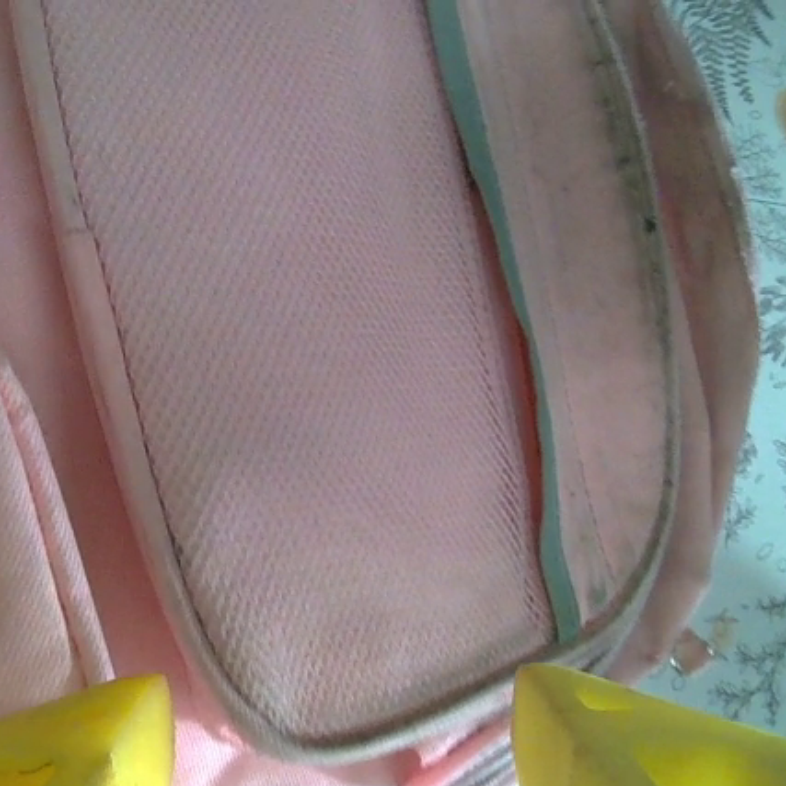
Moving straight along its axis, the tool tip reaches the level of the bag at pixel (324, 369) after 6.3 centimeters.
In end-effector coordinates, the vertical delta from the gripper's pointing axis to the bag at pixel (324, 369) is 2.3 centimeters up.
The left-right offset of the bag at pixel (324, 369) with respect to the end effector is 0.3 centimeters left.
